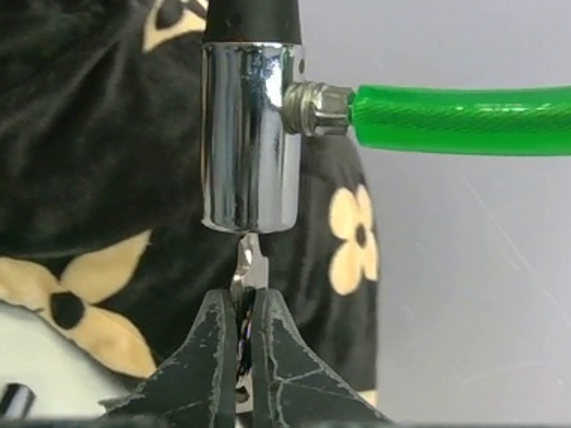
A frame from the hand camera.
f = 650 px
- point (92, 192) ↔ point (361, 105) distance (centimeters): 33.0
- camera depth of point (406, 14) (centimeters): 75.3
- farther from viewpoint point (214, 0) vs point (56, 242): point (56, 242)
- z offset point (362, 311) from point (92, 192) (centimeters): 14.4
